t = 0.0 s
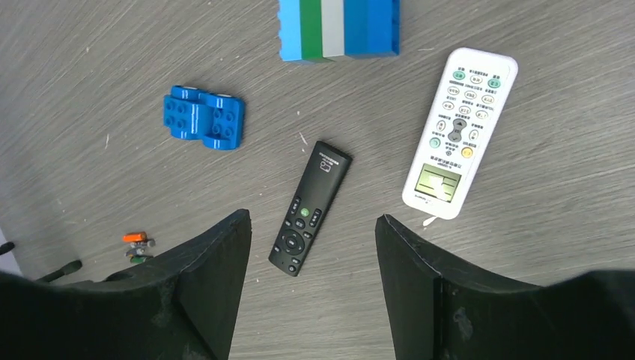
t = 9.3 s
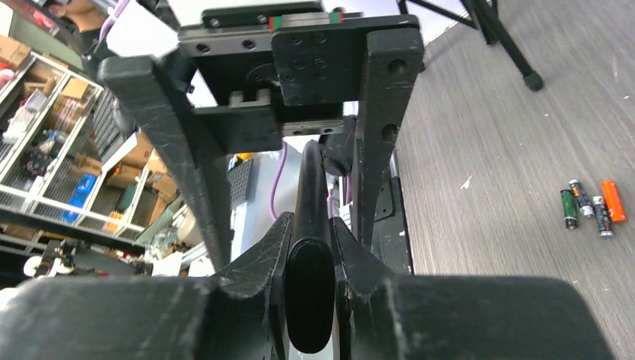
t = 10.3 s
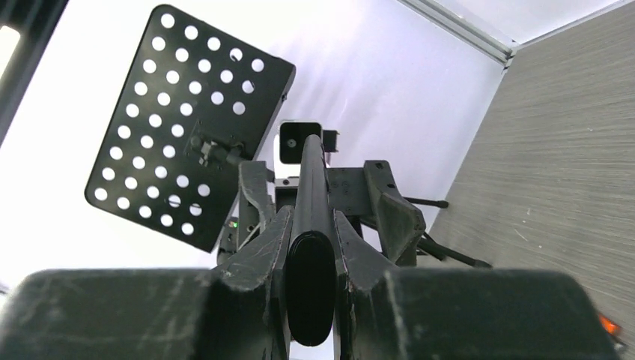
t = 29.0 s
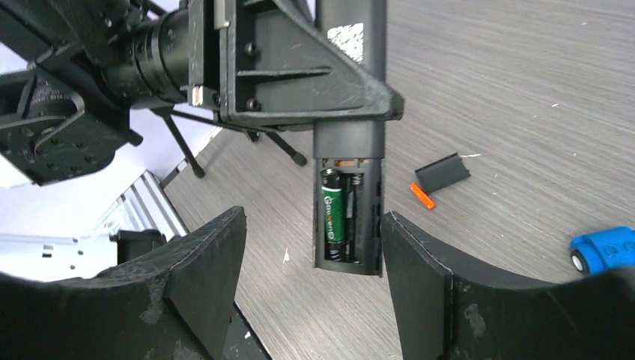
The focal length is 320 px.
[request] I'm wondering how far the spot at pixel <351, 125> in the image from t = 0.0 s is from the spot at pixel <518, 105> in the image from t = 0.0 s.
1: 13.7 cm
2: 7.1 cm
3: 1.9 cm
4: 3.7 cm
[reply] 1: 13.7 cm
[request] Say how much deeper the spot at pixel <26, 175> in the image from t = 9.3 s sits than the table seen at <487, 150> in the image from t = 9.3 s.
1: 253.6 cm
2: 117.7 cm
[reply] 1: 253.6 cm
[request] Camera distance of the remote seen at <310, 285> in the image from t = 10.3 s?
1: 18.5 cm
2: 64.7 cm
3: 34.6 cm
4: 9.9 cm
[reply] 4: 9.9 cm
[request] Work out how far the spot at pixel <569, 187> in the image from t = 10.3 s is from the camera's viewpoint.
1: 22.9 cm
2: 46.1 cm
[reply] 2: 46.1 cm
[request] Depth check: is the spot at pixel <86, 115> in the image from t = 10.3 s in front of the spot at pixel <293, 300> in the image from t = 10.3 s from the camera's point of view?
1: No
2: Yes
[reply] 1: No
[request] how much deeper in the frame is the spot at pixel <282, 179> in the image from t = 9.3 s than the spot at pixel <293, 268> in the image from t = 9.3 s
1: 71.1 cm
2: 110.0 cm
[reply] 1: 71.1 cm
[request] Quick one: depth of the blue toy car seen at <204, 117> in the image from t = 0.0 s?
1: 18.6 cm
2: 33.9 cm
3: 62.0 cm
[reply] 2: 33.9 cm
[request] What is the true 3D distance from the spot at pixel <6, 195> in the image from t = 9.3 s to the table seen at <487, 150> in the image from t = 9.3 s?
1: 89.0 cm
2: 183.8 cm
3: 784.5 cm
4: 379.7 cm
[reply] 4: 379.7 cm
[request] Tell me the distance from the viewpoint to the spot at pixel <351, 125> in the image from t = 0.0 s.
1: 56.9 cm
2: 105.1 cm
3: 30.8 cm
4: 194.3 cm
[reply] 3: 30.8 cm
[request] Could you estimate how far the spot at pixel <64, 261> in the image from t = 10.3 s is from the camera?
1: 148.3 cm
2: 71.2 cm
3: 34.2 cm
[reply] 2: 71.2 cm
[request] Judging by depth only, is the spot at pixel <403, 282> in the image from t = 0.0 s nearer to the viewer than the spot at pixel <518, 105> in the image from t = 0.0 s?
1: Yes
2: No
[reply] 1: Yes
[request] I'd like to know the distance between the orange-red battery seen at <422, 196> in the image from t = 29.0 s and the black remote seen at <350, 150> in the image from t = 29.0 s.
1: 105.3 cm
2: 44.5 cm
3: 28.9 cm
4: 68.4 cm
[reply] 3: 28.9 cm
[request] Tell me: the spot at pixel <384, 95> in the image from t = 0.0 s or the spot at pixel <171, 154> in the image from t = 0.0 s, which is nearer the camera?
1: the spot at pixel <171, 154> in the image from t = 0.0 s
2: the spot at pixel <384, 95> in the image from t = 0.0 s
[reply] 2: the spot at pixel <384, 95> in the image from t = 0.0 s
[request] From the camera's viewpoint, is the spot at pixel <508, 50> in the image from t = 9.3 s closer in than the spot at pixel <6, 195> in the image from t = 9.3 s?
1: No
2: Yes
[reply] 2: Yes
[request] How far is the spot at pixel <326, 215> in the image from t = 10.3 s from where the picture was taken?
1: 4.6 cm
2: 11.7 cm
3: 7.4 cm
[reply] 2: 11.7 cm
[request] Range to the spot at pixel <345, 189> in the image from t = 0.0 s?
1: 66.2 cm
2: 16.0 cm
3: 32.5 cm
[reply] 3: 32.5 cm
